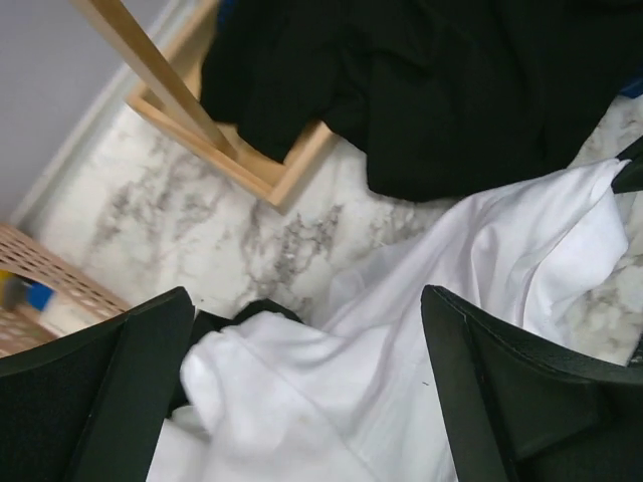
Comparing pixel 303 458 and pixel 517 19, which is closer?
pixel 303 458

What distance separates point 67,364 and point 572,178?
0.279m

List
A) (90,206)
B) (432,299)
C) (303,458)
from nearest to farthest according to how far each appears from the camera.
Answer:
1. (432,299)
2. (303,458)
3. (90,206)

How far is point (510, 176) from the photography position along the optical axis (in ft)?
1.537

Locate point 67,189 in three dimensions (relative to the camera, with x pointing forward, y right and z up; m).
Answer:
(0.518, -0.342, 0.076)

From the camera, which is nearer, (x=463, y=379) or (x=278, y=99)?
(x=463, y=379)

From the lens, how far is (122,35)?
0.270 metres

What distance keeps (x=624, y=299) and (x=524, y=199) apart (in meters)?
0.329

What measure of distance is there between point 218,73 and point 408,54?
23.2 cm

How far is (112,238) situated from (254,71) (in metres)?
0.277

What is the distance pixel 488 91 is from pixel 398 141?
0.366 ft

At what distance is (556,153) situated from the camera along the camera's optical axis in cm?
46.6

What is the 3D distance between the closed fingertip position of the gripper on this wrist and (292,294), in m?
0.333

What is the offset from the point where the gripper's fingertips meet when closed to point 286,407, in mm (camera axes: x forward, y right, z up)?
(82, -15, -76)

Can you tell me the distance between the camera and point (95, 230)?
506 mm

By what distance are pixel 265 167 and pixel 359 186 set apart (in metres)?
0.120

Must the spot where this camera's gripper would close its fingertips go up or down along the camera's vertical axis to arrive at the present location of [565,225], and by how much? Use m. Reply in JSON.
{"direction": "up", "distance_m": 0.032}

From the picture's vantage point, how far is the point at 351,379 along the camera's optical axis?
228 mm

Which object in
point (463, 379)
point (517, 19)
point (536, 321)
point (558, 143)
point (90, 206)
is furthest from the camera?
point (90, 206)

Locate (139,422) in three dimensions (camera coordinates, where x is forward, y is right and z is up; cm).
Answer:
(10.5, -5.0, -4.7)

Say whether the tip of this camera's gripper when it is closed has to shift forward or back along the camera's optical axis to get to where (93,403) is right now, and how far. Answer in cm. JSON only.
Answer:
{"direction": "back", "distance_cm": 6.4}

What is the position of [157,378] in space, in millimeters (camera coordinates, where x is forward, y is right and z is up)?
(116, -50, -39)

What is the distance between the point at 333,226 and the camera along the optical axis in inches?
19.22

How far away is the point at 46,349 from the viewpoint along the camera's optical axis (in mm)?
86

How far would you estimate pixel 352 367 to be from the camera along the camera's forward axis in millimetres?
232

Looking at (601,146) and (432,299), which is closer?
(432,299)

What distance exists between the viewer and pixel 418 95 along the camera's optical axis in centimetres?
43.7
